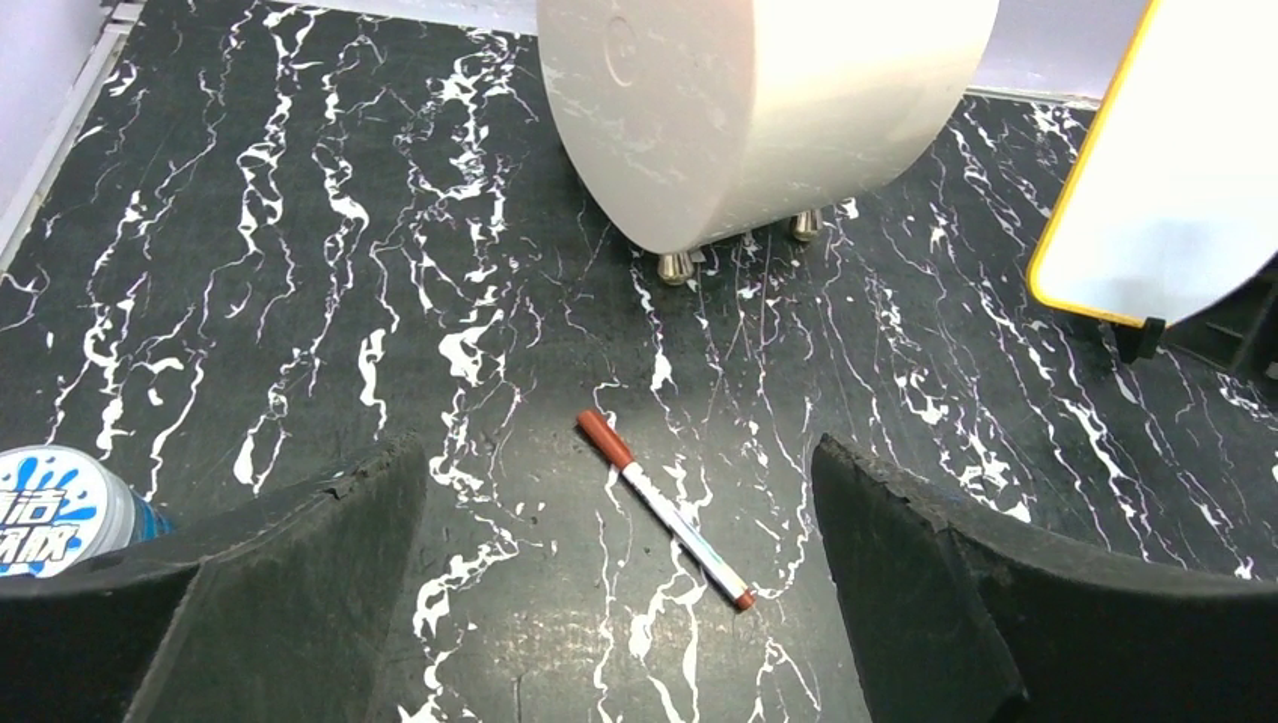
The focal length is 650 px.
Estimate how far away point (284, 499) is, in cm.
9.8
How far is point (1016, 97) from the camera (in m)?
0.702
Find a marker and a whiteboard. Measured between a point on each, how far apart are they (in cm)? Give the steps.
Marker: pixel (593, 420), depth ≈ 38.2 cm
Whiteboard: pixel (1159, 237), depth ≈ 47.2 cm
Gap across the image ≈ 43.0 cm
Depth gap = 47.2 − 38.2 = 9.0 cm
Distance = √(gap across the image² + depth gap²) = √(43.0² + 9.0²) = 43.9 cm
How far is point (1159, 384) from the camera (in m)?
0.505
